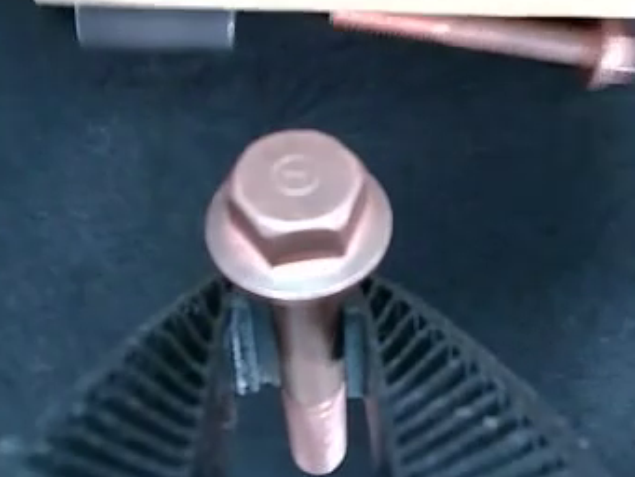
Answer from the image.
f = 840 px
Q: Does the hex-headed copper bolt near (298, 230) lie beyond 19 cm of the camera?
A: no
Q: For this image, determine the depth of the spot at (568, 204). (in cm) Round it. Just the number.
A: 22
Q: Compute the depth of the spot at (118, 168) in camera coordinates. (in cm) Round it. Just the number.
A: 22
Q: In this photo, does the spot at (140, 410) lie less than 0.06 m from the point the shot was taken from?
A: no
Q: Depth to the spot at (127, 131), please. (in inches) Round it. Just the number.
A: 9
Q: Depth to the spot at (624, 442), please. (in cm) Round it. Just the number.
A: 25
